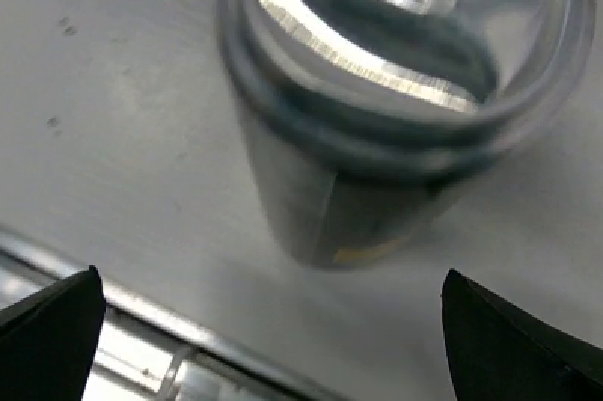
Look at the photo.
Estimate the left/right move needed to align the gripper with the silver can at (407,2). Right: 2.1 cm
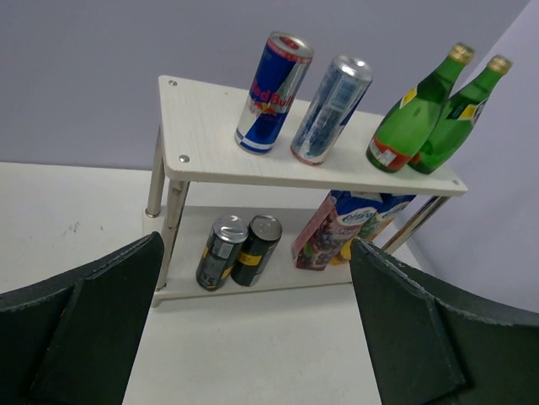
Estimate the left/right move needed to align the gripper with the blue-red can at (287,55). Right: 2.2 cm
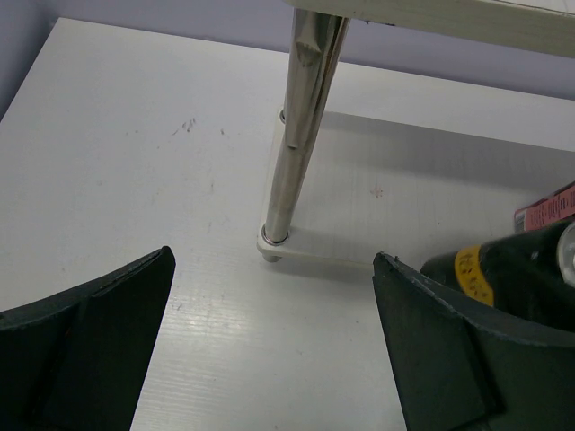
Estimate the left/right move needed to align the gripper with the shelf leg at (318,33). Right: 1.8 cm
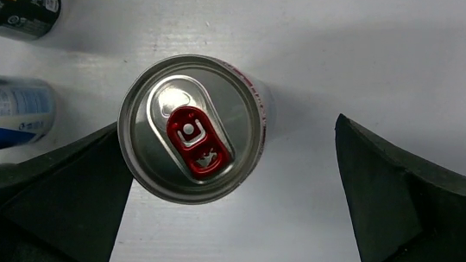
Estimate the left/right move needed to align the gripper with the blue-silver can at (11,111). Left: 14.9 cm
